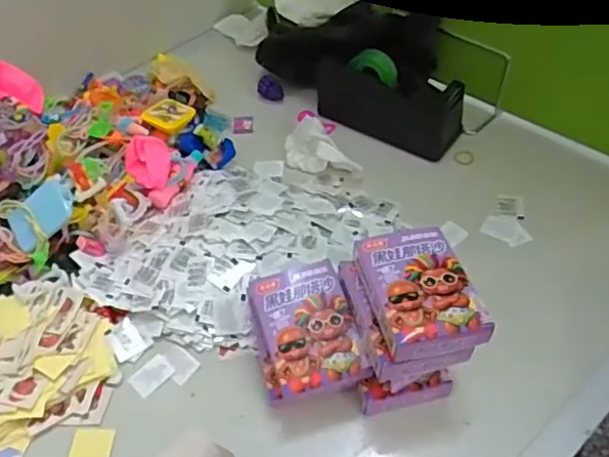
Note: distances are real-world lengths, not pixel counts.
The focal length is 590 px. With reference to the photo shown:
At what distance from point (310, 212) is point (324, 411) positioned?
0.602 ft

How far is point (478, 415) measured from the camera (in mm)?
442

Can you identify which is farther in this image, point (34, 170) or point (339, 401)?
point (34, 170)

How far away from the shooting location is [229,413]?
44.1 cm

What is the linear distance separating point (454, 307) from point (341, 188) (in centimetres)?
22.8

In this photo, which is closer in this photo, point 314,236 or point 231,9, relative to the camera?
point 314,236

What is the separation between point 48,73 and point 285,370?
1.861 ft

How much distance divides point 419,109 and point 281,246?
8.46 inches

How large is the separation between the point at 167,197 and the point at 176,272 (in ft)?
0.303

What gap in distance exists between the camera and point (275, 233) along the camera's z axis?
515 millimetres

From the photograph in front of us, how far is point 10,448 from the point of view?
0.421 m

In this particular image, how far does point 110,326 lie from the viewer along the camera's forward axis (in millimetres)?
482

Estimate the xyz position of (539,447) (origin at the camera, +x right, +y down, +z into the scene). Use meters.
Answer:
(0.165, 0.153, 0.421)

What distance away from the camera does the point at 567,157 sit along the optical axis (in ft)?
1.976

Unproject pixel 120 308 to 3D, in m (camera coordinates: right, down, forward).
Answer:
(-0.155, 0.068, 0.485)

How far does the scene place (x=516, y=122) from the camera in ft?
2.113

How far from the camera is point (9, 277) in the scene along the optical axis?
1.686 feet

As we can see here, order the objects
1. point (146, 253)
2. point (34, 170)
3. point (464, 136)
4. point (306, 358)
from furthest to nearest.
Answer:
point (464, 136) → point (34, 170) → point (146, 253) → point (306, 358)

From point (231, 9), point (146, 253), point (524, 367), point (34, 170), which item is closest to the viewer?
point (524, 367)

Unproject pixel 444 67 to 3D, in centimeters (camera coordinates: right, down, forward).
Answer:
(15.6, -17.9, 66.2)

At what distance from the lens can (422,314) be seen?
1.261ft

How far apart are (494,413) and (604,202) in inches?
9.43

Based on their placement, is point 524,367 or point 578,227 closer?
point 524,367
